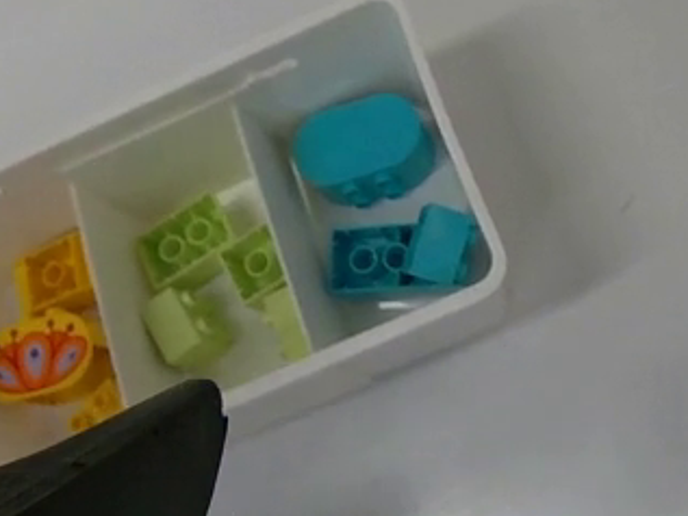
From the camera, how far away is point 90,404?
44.1 cm

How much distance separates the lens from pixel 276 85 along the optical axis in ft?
1.28

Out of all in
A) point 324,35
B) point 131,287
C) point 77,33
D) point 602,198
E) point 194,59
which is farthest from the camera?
point 77,33

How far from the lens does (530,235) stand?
1.328ft

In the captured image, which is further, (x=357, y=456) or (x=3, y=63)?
(x=3, y=63)

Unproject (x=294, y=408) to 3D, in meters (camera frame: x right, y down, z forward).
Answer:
(-0.022, 0.071, 0.409)

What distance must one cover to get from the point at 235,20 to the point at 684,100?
249 mm

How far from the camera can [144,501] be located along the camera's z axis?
0.12m

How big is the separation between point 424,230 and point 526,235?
7.2cm

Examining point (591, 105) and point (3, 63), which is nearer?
point (591, 105)

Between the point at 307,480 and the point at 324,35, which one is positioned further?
the point at 307,480

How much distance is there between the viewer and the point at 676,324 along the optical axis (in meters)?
0.37

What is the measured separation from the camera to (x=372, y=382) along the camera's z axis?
412 millimetres

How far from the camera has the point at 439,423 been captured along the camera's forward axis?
1.307 ft

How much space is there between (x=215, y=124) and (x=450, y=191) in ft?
0.37

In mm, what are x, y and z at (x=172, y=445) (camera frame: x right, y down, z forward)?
(-26, 29, 135)

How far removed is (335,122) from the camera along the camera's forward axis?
413 mm

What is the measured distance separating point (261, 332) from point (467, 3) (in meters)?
0.20

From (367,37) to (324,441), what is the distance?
7.44 inches

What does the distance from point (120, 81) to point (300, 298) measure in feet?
0.69

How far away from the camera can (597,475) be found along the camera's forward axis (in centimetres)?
36.7

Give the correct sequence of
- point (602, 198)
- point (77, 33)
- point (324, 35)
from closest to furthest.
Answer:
point (324, 35)
point (602, 198)
point (77, 33)

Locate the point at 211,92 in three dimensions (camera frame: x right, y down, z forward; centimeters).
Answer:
(-5.5, -7.1, 38.4)
